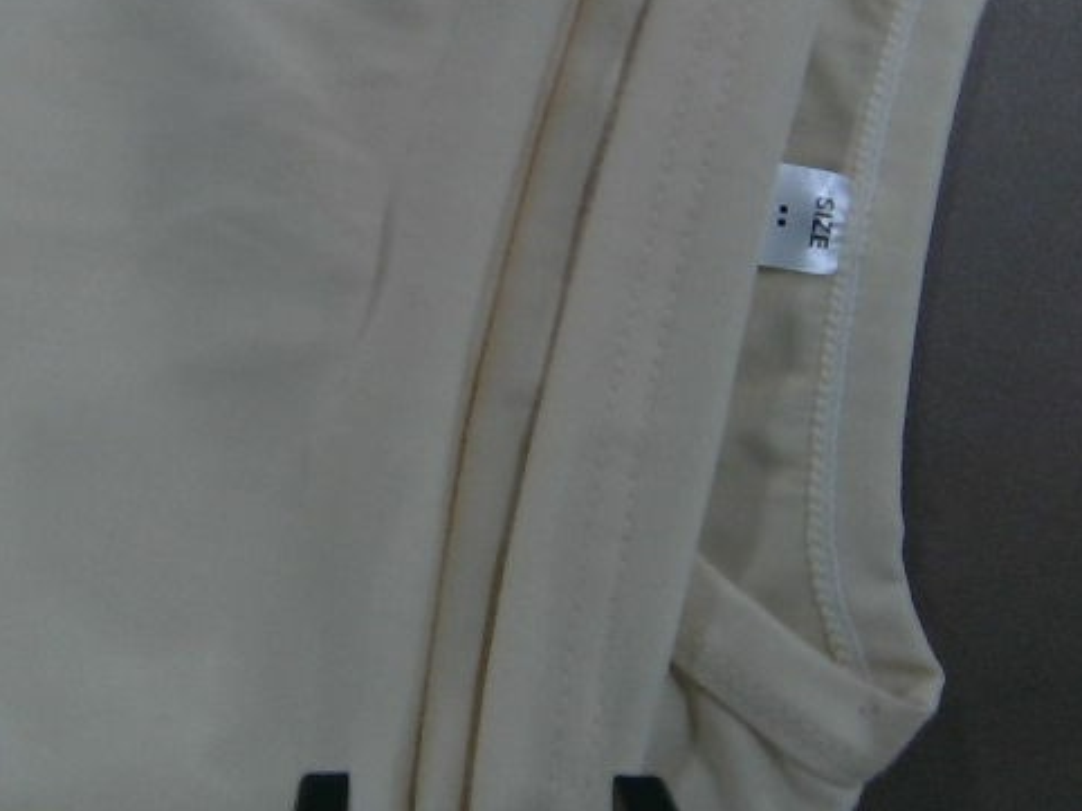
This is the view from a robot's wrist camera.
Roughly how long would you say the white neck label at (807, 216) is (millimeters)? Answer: It's 21 millimeters long.
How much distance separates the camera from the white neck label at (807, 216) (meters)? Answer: Roughly 0.200 meters.
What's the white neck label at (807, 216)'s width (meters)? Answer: 0.014 meters wide.
